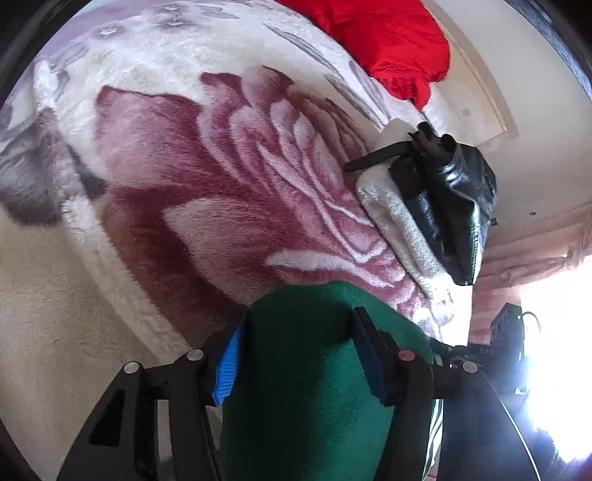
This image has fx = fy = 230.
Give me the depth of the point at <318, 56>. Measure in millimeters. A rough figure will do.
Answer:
about 359mm
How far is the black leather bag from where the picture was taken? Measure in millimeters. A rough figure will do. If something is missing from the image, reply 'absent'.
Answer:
about 235mm
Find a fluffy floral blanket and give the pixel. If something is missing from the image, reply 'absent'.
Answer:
<207, 177>
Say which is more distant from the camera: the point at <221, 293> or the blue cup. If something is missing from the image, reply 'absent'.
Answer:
absent
